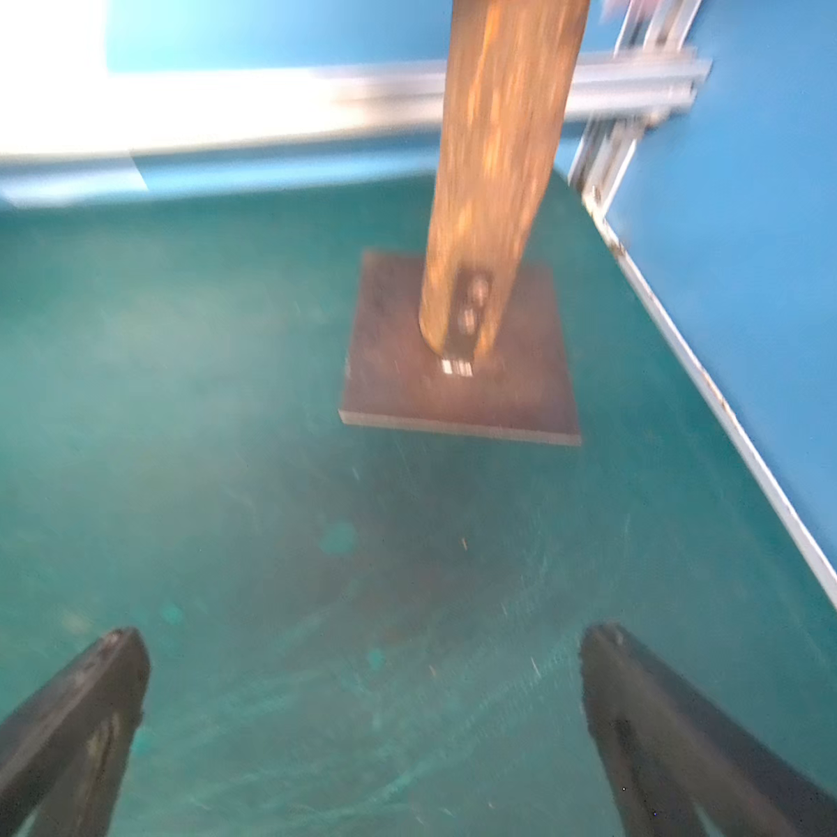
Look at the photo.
<question>how far is the dull metal foot plate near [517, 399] off the gripper centerline, left or right? Give it in cm. No need to be exact. Return JSON. Count left as positive.</question>
<answer>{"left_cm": -10}</answer>
<question>How far must the jaws travel forward to reach the level of the dull metal foot plate? Give it in cm. No need to be exact. Return JSON.</question>
<answer>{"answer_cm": 20}</answer>
